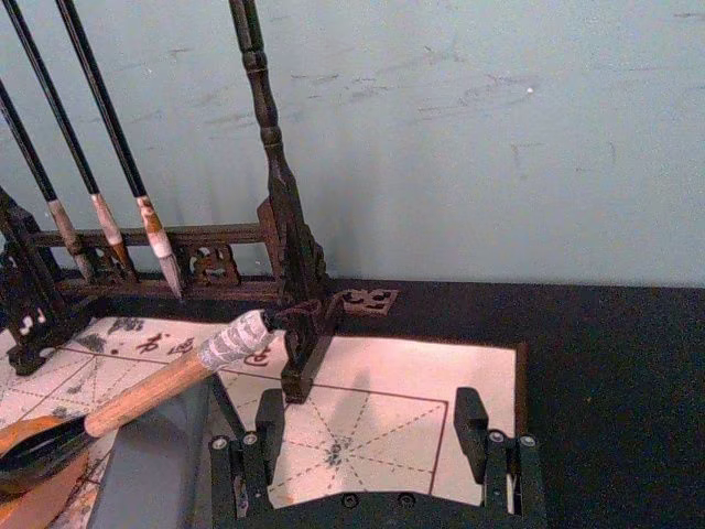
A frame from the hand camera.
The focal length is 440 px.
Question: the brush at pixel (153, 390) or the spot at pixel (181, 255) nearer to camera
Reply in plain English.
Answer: Should be the brush at pixel (153, 390).

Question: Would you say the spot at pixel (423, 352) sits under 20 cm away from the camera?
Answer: No.

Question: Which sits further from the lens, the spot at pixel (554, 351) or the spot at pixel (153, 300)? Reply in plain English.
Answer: Probably the spot at pixel (153, 300).

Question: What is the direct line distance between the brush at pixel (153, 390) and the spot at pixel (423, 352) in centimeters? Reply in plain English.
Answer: It comes to 18.3 cm.

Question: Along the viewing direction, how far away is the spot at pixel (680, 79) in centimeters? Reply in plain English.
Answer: 26.8 cm.

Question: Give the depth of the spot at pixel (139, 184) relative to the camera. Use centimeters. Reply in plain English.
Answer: Around 28.4 cm.

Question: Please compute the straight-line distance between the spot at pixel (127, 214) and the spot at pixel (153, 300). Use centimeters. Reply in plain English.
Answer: Somewhere around 11.4 cm.

